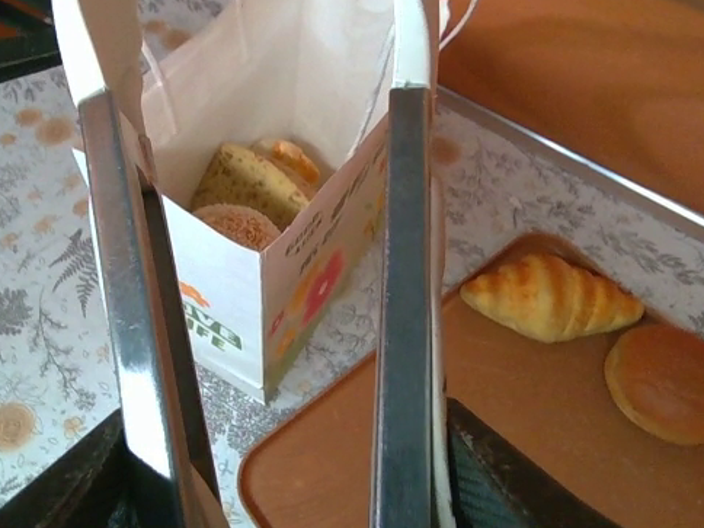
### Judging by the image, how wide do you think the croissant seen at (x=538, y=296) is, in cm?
7.2 cm

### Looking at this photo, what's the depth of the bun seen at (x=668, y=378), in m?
0.430 m

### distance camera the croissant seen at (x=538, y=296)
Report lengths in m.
0.470 m

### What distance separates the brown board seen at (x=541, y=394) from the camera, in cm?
47.0 cm

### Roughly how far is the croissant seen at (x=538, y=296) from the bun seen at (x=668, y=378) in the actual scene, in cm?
10.9 cm

